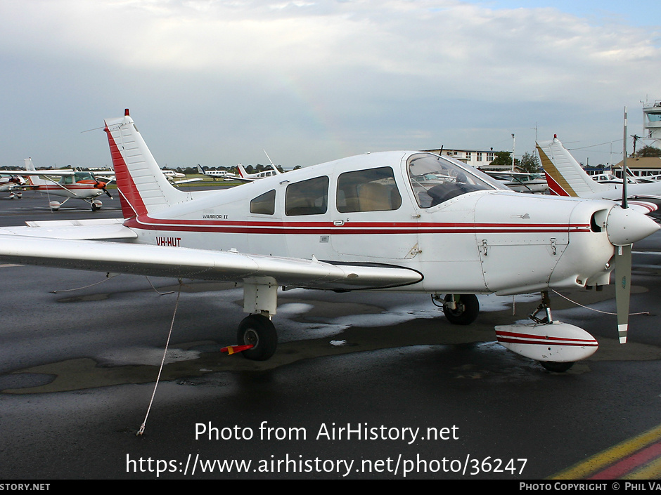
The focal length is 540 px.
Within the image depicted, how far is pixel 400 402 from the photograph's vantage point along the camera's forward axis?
4.47 metres

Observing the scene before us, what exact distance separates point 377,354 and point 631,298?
536cm

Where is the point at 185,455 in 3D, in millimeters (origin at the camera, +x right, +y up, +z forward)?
(-974, -1397, 3615)

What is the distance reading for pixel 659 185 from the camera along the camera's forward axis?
1488 centimetres

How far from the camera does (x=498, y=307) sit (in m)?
8.18

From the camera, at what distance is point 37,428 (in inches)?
157

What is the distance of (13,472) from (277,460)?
5.36 feet

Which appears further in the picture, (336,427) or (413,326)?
(413,326)

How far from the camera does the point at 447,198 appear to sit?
5.43m

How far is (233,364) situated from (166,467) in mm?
2078

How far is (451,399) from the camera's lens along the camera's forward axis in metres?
4.55

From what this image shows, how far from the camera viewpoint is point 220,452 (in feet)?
12.0

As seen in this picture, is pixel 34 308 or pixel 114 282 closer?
pixel 34 308

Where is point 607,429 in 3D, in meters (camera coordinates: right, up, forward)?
(2.02, -1.33, 3.97)

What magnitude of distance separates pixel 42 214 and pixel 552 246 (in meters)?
28.5

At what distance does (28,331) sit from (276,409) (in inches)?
165

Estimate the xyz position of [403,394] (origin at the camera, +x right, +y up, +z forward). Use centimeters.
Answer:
(63, -127, 465)

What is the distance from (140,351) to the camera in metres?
5.98

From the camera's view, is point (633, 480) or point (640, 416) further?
point (640, 416)

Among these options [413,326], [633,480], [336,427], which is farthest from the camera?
[413,326]

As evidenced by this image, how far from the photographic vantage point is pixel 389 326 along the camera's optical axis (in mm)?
7092

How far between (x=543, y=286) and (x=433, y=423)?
1794mm

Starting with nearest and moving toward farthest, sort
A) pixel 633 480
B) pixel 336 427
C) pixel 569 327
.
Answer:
pixel 633 480 < pixel 336 427 < pixel 569 327
